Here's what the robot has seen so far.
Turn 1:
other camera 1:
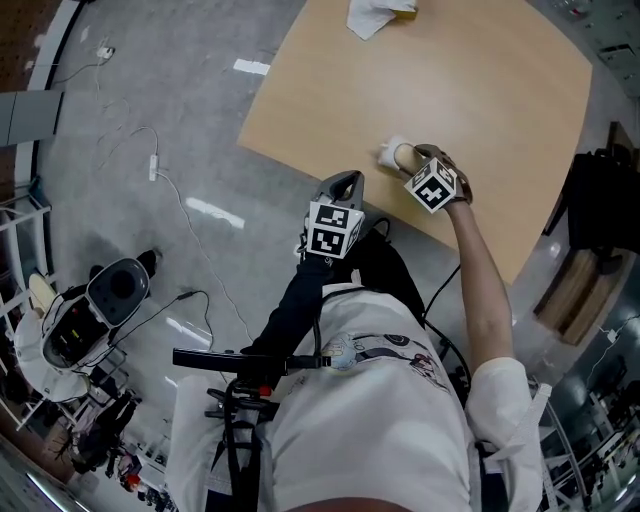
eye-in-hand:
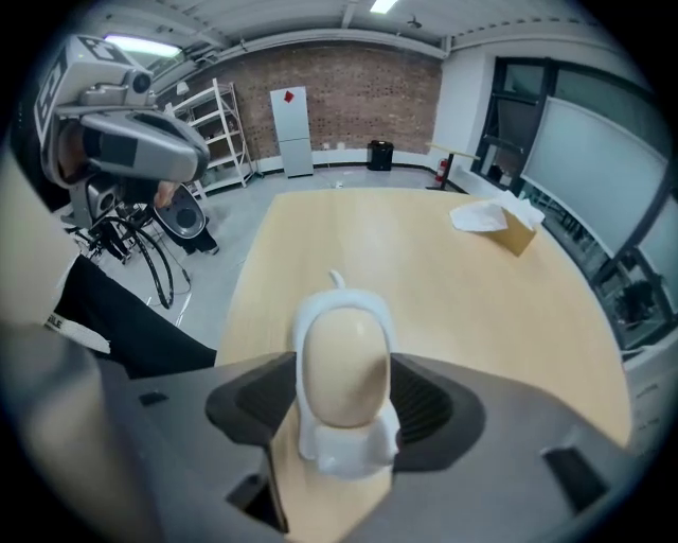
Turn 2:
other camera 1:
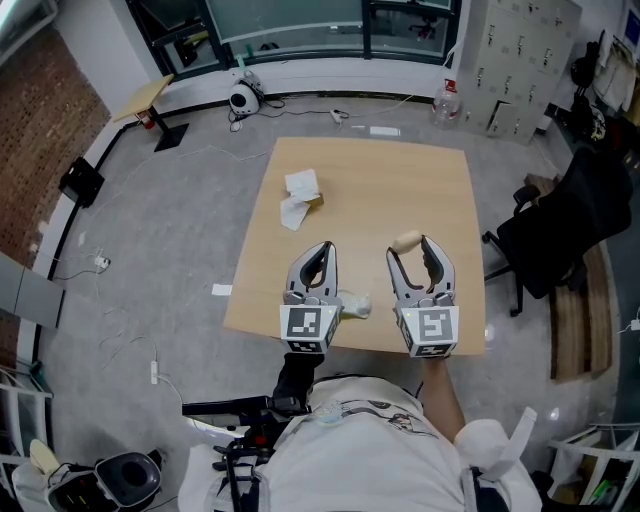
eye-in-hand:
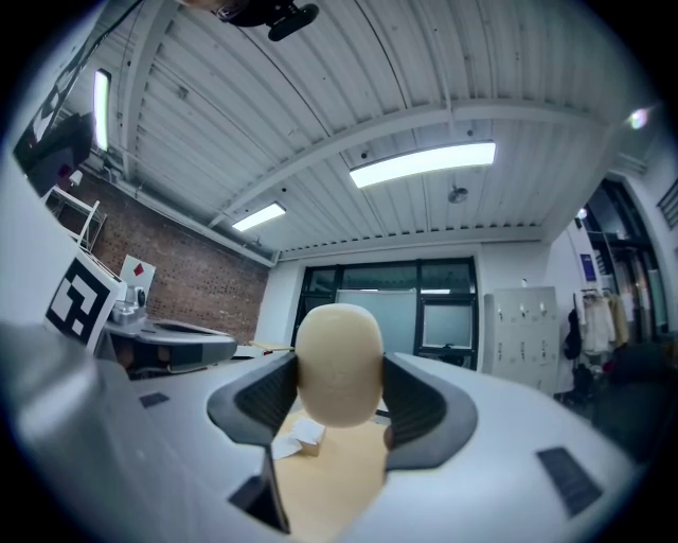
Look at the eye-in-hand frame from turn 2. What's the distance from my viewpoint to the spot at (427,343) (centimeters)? 217.7 cm
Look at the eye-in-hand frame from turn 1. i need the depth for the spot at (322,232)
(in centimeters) 29.5 cm
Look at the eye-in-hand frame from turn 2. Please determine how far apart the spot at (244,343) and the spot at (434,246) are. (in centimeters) 446.5 cm
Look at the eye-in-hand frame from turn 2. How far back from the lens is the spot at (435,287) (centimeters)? 242.0 cm
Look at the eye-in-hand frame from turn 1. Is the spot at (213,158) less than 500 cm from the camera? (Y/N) Y
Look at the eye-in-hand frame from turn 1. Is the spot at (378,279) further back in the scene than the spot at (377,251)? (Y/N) N
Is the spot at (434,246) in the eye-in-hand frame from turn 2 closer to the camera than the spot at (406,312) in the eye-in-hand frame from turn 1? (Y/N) N
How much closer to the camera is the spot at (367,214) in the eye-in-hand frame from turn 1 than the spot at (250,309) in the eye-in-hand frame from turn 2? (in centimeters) 323.1 cm
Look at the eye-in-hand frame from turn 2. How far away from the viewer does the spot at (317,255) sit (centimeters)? 334.3 cm
